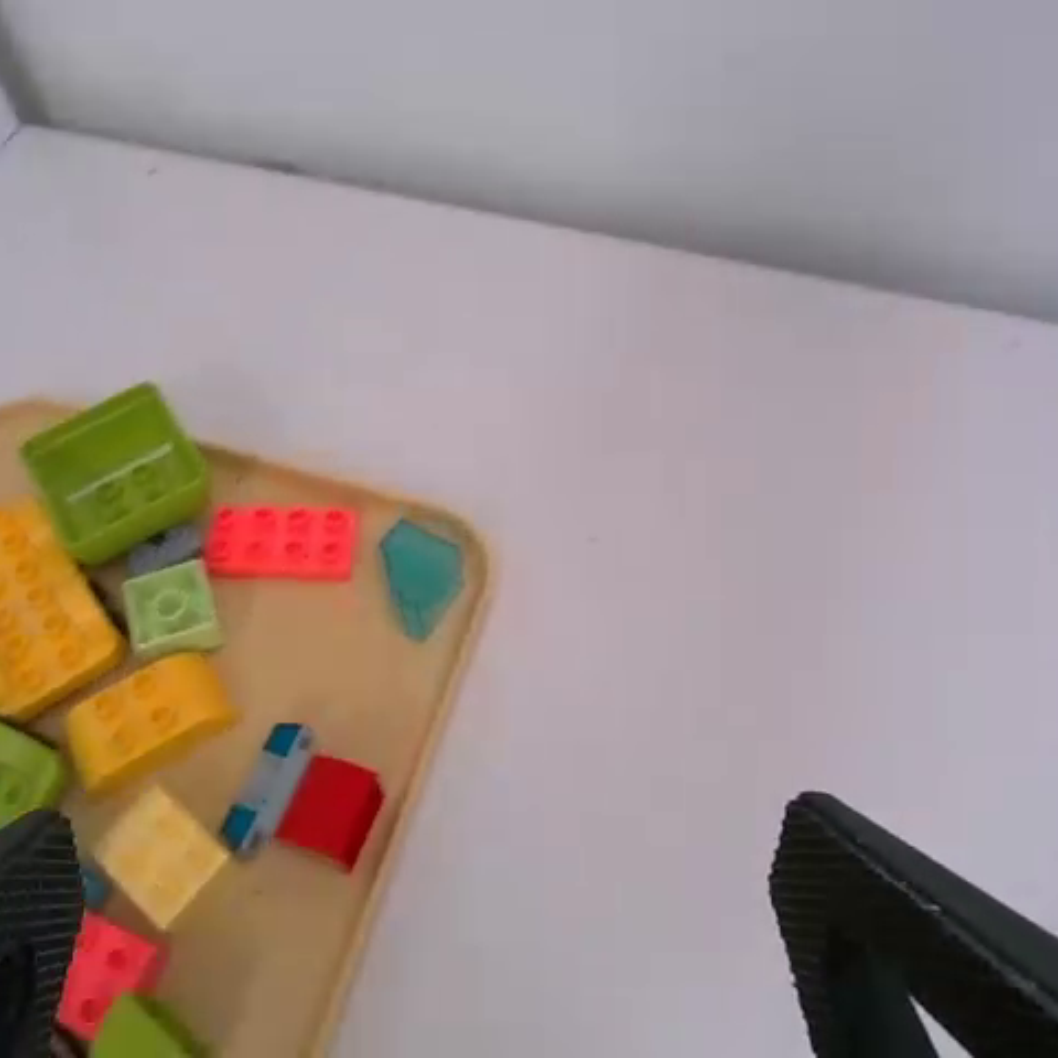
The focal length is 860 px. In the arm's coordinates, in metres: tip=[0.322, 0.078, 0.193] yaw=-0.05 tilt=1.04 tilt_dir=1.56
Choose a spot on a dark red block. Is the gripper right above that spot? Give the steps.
Dark red block: at (331, 810)
Spot straight below the gripper: (471, 1016)
Error right in the picture ≈ -0.045 m
Error up in the picture ≈ 0.062 m
Picture right, in the arm's axes = (cos(yaw), sin(yaw)) = (cos(-0.05), sin(-0.05)) = (0.999, -0.050)
Picture up, in the arm's axes = (-sin(yaw), cos(yaw)) = (0.050, 0.999)
Move = error right × picture right + error up × picture up = -0.045 × (0.999, -0.050) + 0.062 × (0.050, 0.999) = (-0.042, 0.064) m
Goal = tip + move = (0.322, 0.078) + (-0.042, 0.064) = (0.280, 0.142) m
Distance to move = √((-0.042)² + 0.064²) = 0.077 m
Lined up (within 0.02 m)? 0.077 ≥ 0.02, so no
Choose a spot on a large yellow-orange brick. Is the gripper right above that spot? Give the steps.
Large yellow-orange brick: at (31, 616)
Spot straight below the gripper: (471, 1016)
Error right in the picture ≈ -0.173 m
Error up in the picture ≈ 0.142 m
Picture right, in the arm's axes = (cos(yaw), sin(yaw)) = (cos(-0.05), sin(-0.05)) = (0.999, -0.050)
Picture up, in the arm's axes = (-sin(yaw), cos(yaw)) = (0.050, 0.999)
Move = error right × picture right + error up × picture up = -0.173 × (0.999, -0.050) + 0.142 × (0.050, 0.999) = (-0.166, 0.151) m
Goal = tip + move = (0.322, 0.078) + (-0.166, 0.151) = (0.156, 0.229) m
Distance to move = √((-0.166)² + 0.151²) = 0.224 m
Lined up (within 0.02 m)? 0.224 ≥ 0.02, so no
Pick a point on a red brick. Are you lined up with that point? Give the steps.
Red brick: at (283, 541)
Spot straight below the gripper: (471, 1016)
Error right in the picture ≈ -0.075 m
Error up in the picture ≈ 0.180 m
Picture right, in the arm's axes = (cos(yaw), sin(yaw)) = (cos(-0.05), sin(-0.05)) = (0.999, -0.050)
Picture up, in the arm's axes = (-sin(yaw), cos(yaw)) = (0.050, 0.999)
Move = error right × picture right + error up × picture up = -0.075 × (0.999, -0.050) + 0.180 × (0.050, 0.999) = (-0.066, 0.184) m
Goal = tip + move = (0.322, 0.078) + (-0.066, 0.184) = (0.256, 0.262) m
Distance to move = √((-0.066)² + 0.184²) = 0.195 m
Lined up (within 0.02 m)? 0.195 ≥ 0.02, so no
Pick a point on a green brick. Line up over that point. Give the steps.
Green brick: at (120, 472)
Spot straight below the gripper: (471, 1016)
Error right in the picture ≈ -0.150 m
Error up in the picture ≈ 0.213 m
Picture right, in the arm's axes = (cos(yaw), sin(yaw)) = (cos(-0.05), sin(-0.05)) = (0.999, -0.050)
Picture up, in the arm's axes = (-sin(yaw), cos(yaw)) = (0.050, 0.999)
Move = error right × picture right + error up × picture up = -0.150 × (0.999, -0.050) + 0.213 × (0.050, 0.999) = (-0.139, 0.220) m
Goal = tip + move = (0.322, 0.078) + (-0.139, 0.220) = (0.183, 0.298) m
Distance to move = √((-0.139)² + 0.220²) = 0.260 m
Lined up before the move (within 0.02 m)? 0.260 ≥ 0.02, so no
